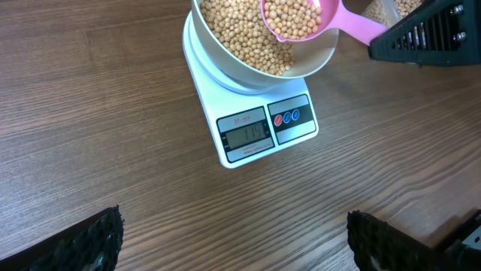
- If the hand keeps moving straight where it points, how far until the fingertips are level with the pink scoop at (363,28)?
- 16.6 cm
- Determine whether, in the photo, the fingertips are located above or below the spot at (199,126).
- below
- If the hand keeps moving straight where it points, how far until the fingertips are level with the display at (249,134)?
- 20.2 cm
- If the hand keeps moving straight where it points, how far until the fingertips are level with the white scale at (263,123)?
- 21.5 cm
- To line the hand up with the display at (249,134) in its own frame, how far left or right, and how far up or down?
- 1.0 cm to the right, then 5.9 cm down
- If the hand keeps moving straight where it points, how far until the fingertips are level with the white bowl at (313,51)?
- 23.1 cm
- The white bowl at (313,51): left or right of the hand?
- right
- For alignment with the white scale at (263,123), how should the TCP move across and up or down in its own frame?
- 2.8 cm to the right, then 4.9 cm down
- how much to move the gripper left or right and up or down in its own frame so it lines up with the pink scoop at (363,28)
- 10.9 cm to the right, then 6.3 cm up
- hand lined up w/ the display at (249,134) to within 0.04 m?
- no
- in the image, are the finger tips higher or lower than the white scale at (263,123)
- lower
